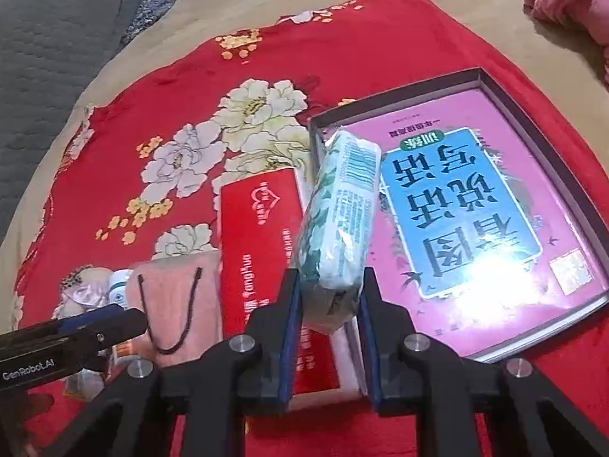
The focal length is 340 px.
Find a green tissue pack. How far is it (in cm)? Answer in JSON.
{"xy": [340, 225], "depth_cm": 11.6}
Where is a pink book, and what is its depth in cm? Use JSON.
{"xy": [471, 225], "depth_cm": 28.0}
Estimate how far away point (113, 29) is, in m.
1.114
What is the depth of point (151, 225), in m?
0.398
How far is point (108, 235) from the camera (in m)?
0.408
